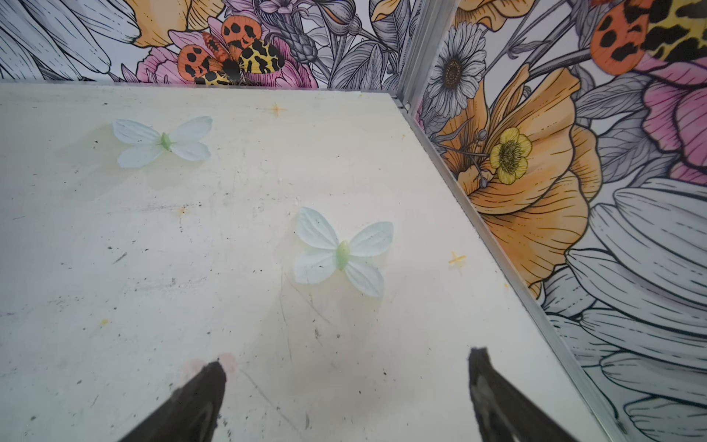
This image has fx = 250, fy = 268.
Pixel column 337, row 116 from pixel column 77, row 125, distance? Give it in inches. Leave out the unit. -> 11.9
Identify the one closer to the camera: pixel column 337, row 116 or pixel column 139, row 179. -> pixel column 139, row 179
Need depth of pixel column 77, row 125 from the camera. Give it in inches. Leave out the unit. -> 10.9
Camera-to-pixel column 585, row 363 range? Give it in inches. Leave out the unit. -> 10.4
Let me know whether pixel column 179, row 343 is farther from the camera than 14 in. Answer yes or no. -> no
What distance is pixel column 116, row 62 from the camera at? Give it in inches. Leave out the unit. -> 13.4
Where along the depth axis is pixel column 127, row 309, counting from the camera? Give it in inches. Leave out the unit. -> 7.3
